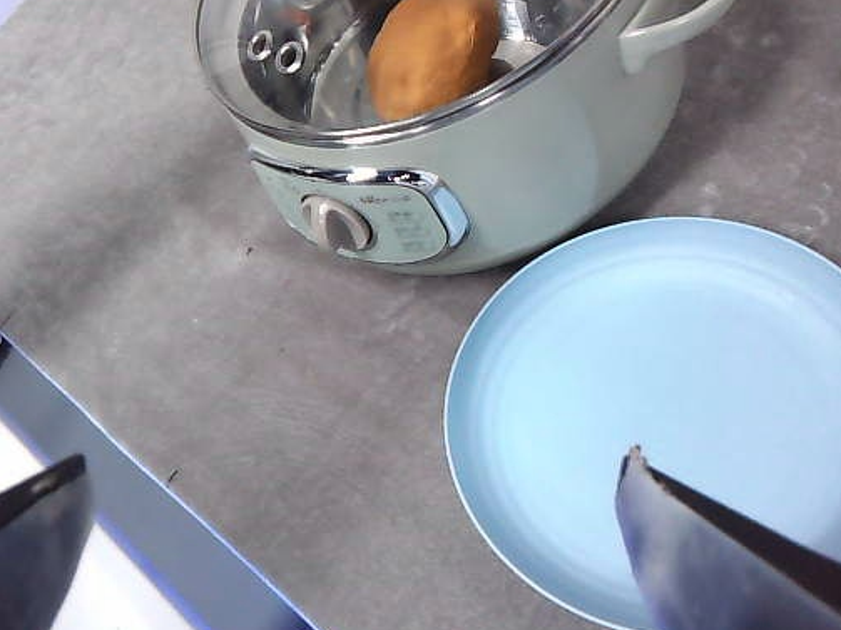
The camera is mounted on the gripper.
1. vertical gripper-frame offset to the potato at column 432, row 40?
7.1 cm up
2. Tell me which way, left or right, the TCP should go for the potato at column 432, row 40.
Right
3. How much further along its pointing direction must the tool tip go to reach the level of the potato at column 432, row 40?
30.7 cm
